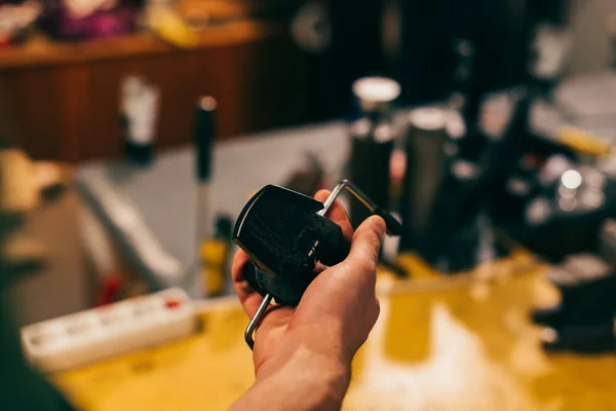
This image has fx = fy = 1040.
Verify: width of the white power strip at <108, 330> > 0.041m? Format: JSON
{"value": true}
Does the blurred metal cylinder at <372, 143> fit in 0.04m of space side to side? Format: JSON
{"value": false}
